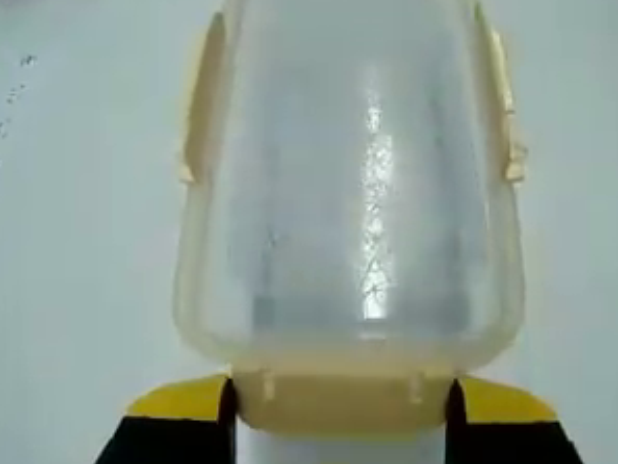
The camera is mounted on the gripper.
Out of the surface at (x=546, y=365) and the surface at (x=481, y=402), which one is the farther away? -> The surface at (x=546, y=365).
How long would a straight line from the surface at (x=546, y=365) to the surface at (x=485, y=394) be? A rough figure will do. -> 14 cm.
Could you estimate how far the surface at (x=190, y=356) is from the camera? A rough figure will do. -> 24 cm.
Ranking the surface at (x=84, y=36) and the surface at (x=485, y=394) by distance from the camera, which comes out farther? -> The surface at (x=84, y=36).
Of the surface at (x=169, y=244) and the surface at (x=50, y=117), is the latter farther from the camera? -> Yes.
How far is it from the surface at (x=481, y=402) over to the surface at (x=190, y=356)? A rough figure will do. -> 18 cm.
